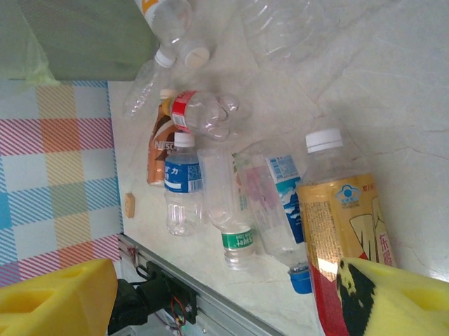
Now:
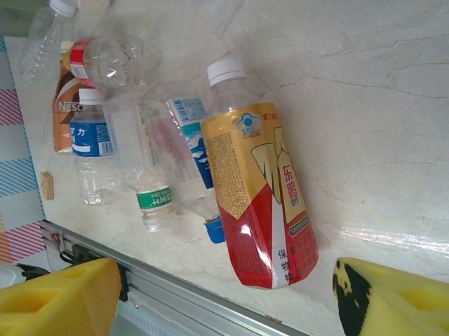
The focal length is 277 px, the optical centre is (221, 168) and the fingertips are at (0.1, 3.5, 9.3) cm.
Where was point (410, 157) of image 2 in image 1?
out of view
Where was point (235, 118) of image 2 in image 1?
[335, 189]
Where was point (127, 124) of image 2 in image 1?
[220, 172]
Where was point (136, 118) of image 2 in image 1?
[229, 167]
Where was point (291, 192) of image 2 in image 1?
[386, 261]
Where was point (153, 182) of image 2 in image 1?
[239, 225]
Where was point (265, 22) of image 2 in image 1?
[363, 93]
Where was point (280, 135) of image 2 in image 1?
[377, 204]
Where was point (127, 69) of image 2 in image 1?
[224, 124]
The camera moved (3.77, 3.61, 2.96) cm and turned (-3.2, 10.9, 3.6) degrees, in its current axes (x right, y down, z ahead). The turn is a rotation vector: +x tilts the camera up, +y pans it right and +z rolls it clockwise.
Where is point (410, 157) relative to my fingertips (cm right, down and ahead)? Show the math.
In image 1: out of view, so can't triangulate
Depth by eye ≈ 18.9 cm
Right of the camera ≈ 13.1 cm
Down from the camera ≈ -0.8 cm
From the fingertips = (right, down, depth) − fingertips = (13.1, -0.8, 18.9) − (0.1, 3.5, 9.3) = (13.0, -4.3, 9.6) cm
Would closing now pinch that exact spot? no
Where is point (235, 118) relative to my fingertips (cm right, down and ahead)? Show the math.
In image 1: (335, 189)
Lens distortion: small
Corrected for the turn = (335, 189) rotated by (3.2, -10.9, -3.6) degrees = (278, 168)
Parallax in y = 168 − 118 = 50 px
Pixels from centre = 168 − 168 = 0 px
Depth = (focal length × move down − pixels from centre × move ahead) ÷ parallax = (277 × 3.61 − 0 × 2.96) ÷ 50 = (999.97 − 0) ÷ 50 = 999.97 ÷ 50 = 20.0 cm
Right of the camera = (x − centre x) × depth ÷ focal length = (235 − 221) × 20.0 ÷ 277 = 1.0 cm
Down from the camera = (y − centre y) × depth ÷ focal length = (118 − 168) × 20.0 ÷ 277 = -3.6 cm
From the fingertips = (right, down, depth) − fingertips = (1.0, -3.6, 20.0) − (0.1, 3.5, 9.3) = (0.9, -7.1, 10.7) cm
Would closing now pinch that exact spot? no
